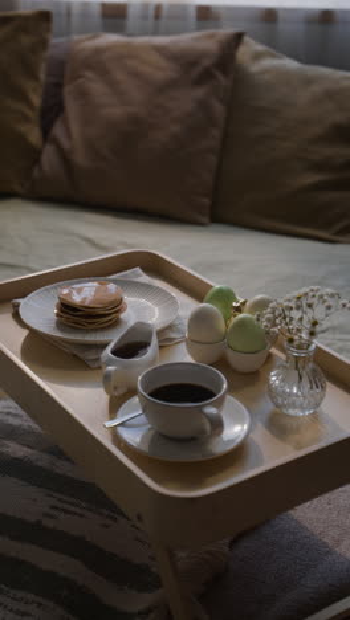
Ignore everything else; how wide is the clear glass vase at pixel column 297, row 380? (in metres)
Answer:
About 0.068 m.
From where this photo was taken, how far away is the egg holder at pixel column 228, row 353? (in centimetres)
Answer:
About 166.5 cm.
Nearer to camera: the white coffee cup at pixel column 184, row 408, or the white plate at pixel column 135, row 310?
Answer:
The white coffee cup.
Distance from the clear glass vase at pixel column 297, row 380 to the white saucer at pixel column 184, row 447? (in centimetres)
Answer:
About 17.2 cm.
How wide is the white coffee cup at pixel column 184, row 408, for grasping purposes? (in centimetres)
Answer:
About 9.9 cm.
